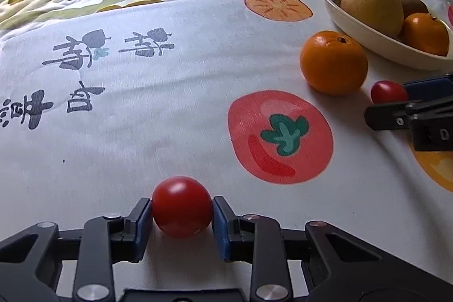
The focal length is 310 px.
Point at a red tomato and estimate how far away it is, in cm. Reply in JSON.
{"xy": [182, 209], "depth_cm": 14.0}
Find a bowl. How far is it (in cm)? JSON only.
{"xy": [385, 46], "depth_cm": 24.0}
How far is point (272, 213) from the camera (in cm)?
16.9
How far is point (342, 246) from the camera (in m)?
0.086
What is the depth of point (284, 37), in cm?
29.1
